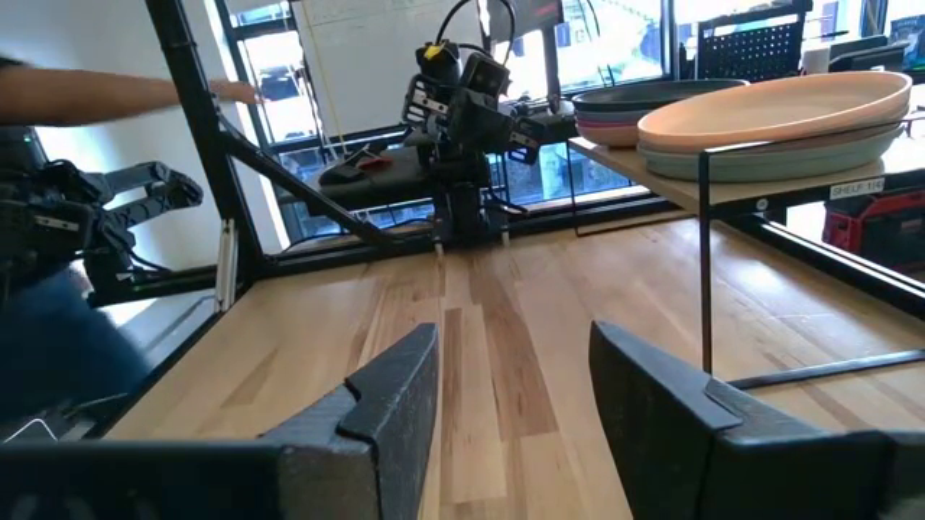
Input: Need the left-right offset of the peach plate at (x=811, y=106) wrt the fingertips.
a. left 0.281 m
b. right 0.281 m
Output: b. right 0.281 m
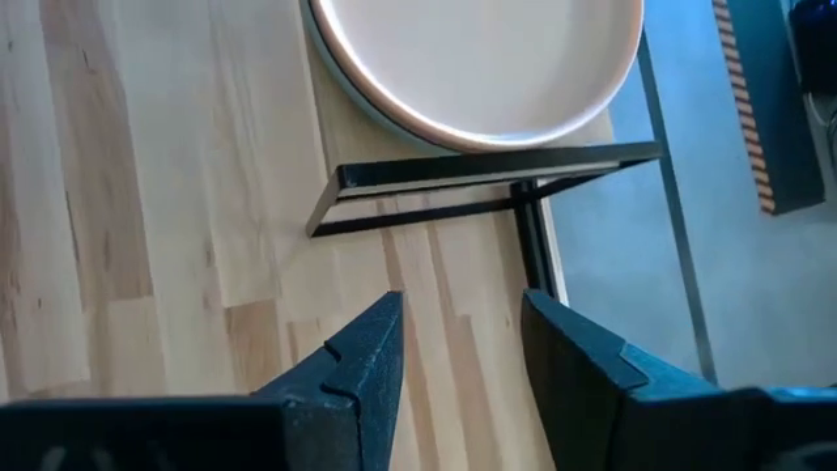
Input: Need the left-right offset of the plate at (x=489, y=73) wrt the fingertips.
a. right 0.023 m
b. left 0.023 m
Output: a. right 0.023 m
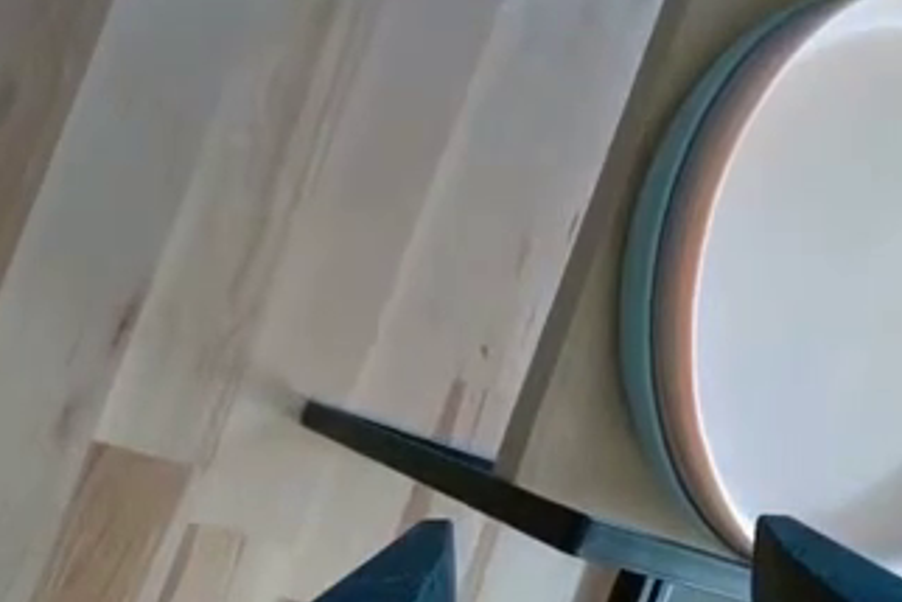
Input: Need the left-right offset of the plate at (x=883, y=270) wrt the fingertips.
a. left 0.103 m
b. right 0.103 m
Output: b. right 0.103 m
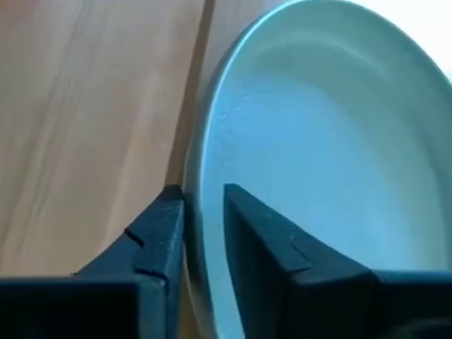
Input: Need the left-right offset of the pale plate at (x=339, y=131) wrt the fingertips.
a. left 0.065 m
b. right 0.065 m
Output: b. right 0.065 m
